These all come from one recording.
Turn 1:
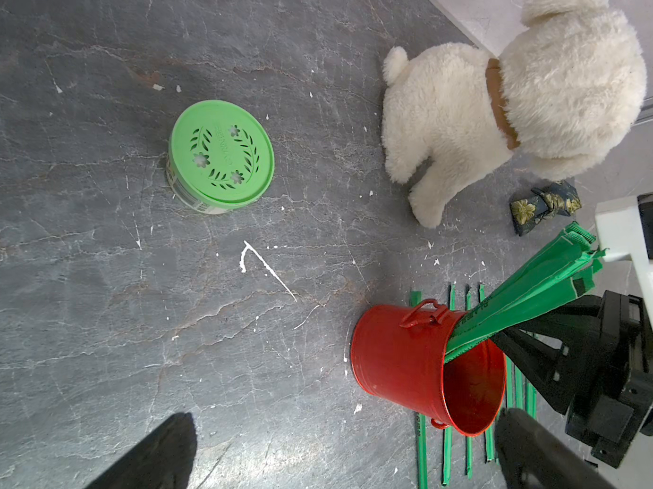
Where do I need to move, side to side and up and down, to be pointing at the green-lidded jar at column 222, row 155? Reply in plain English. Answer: Pointing the fingers straight at the green-lidded jar at column 222, row 155 calls for a shift of 8.4 cm to the left and 4.7 cm up.
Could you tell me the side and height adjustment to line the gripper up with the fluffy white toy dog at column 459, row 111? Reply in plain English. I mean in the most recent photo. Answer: To face the fluffy white toy dog at column 459, row 111 head-on, the hand should translate 11.0 cm to the right and 6.5 cm up.
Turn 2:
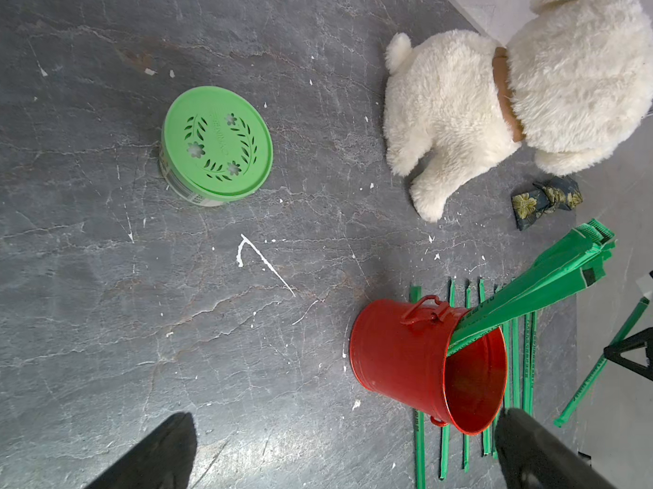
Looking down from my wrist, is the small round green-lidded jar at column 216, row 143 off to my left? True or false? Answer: true
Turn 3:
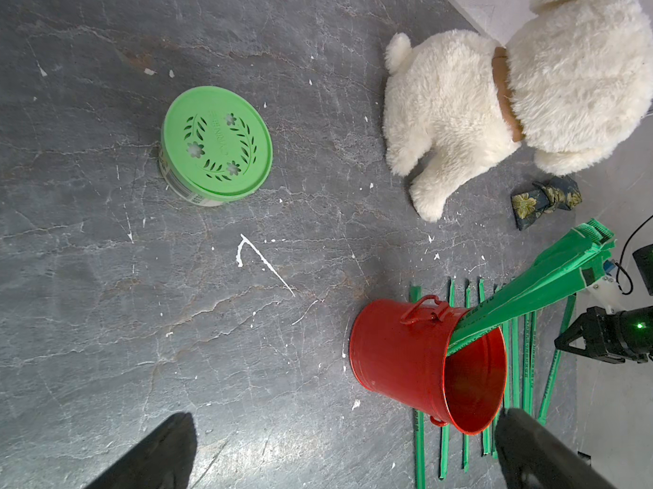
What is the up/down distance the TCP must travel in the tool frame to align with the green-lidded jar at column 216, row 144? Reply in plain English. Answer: Relative to where the jaws point in the wrist view, the green-lidded jar at column 216, row 144 is 5.5 cm up.
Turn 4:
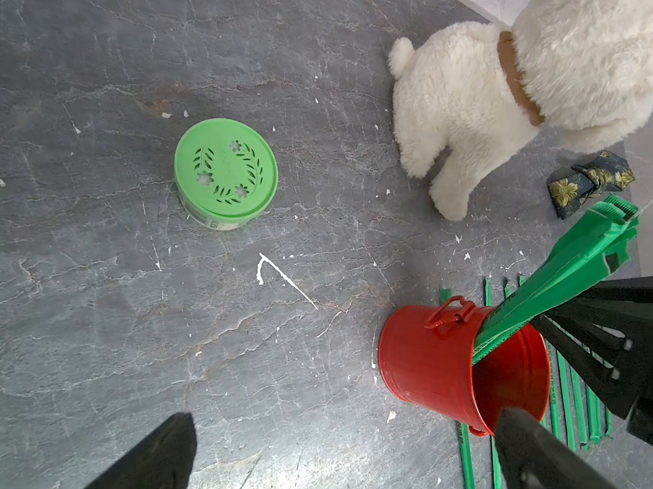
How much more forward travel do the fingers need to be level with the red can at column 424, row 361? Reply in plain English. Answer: In the gripper's forward direction, the gap from the tips to the red can at column 424, row 361 measures 12.8 cm.
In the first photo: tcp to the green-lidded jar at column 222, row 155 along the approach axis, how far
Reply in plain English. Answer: For the fingertips to be even with the green-lidded jar at column 222, row 155, the arm must advance 15.5 cm.
